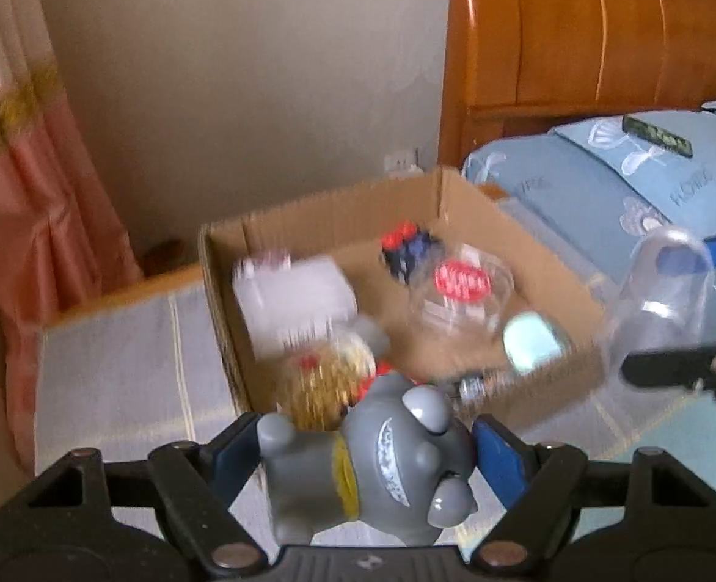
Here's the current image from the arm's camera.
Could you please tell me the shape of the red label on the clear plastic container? The red label is roughly oval.
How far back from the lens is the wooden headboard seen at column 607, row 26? 78.0 centimeters
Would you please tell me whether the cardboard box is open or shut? The cardboard box is open at the top.
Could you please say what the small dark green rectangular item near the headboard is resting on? It is resting on the blue patterned bedding.
